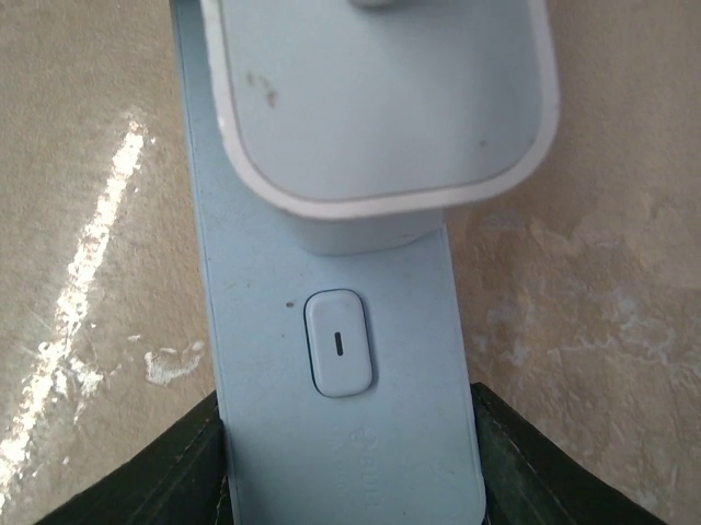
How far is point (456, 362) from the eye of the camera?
7.6cm

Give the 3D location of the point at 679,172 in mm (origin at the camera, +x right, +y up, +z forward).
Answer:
(94, 25, 121)

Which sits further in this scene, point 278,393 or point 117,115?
point 117,115

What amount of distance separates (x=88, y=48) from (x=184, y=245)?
6.4cm

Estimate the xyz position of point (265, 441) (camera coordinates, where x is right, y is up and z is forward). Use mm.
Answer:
(-15, -31, 73)

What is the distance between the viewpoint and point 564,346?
11.0 cm

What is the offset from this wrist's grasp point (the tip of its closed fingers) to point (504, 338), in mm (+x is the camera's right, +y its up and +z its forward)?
(39, 13, 14)

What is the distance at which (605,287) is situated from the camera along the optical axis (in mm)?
113

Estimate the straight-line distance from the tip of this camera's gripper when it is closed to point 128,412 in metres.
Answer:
0.05

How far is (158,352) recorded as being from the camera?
104 millimetres

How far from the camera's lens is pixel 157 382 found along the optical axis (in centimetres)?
10.3

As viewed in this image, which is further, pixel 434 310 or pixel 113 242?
pixel 113 242

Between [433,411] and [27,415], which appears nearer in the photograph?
[433,411]

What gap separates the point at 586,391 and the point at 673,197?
6.1cm

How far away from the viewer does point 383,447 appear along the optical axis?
7.4cm

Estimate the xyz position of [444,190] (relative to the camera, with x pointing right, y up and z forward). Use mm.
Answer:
(10, 7, 45)

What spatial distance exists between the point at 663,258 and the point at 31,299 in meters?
0.17

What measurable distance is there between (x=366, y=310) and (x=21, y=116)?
0.358 feet

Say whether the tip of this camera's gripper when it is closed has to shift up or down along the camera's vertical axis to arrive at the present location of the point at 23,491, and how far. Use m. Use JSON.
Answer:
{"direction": "down", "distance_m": 0.019}

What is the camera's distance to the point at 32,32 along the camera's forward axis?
118 mm

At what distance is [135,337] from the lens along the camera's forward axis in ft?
0.34

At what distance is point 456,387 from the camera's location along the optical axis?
0.249 feet

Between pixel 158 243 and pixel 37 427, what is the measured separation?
51 mm

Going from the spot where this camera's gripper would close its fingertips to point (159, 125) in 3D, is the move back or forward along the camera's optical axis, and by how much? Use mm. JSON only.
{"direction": "forward", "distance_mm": 20}

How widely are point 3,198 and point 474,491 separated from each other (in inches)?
5.09
